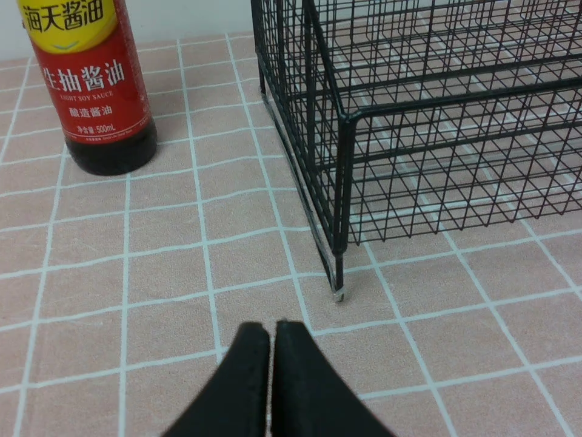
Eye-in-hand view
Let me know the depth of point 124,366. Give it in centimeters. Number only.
29.4
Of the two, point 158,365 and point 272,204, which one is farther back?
point 272,204
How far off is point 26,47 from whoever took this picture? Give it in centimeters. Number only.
56.7
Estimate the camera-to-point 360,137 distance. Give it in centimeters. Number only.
44.9
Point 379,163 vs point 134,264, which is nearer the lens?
point 134,264
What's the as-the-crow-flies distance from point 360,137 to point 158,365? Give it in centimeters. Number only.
24.9
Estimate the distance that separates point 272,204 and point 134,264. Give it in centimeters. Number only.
10.5
